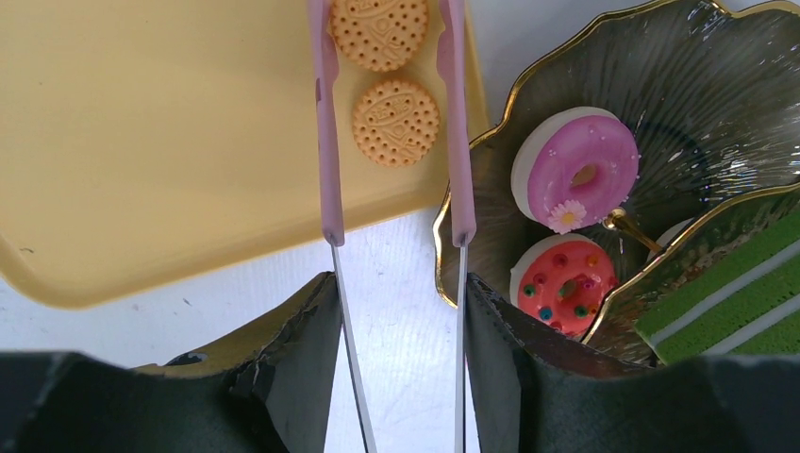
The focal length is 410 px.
With respect to the image's vertical axis, is the orange cookie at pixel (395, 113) displaced down or up from the yellow tray at pixel (159, 186)?
A) down
B) up
=> B)
Is the yellow tray at pixel (159, 186) left or right of the fingertips from this viewpoint?
A) right
B) left
=> B)
which direction does the yellow tray at pixel (159, 186) need to be dragged to reach the orange cookie, right or left?
A) left
B) right
=> B)
